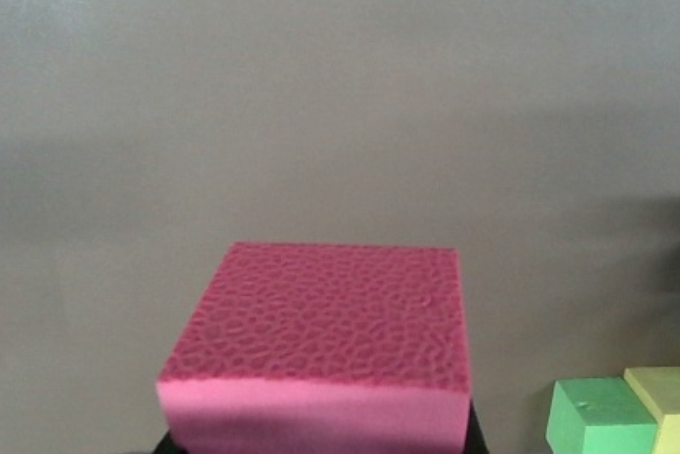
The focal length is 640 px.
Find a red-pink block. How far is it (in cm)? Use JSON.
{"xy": [312, 384], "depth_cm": 11.5}
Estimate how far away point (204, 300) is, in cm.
14.2
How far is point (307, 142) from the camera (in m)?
0.45
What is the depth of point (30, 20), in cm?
39.8
